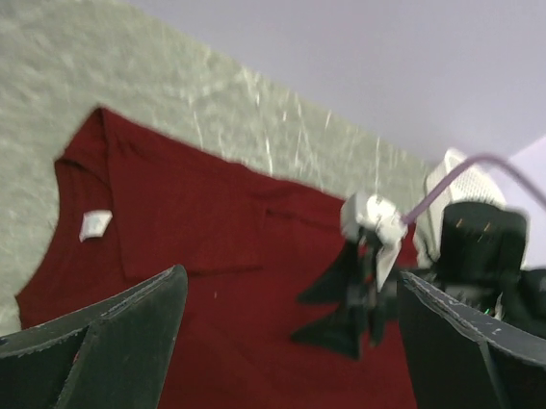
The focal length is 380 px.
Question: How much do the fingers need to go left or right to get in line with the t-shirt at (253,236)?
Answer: left: 7.0 cm

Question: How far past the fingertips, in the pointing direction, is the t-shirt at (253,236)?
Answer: 25.5 cm

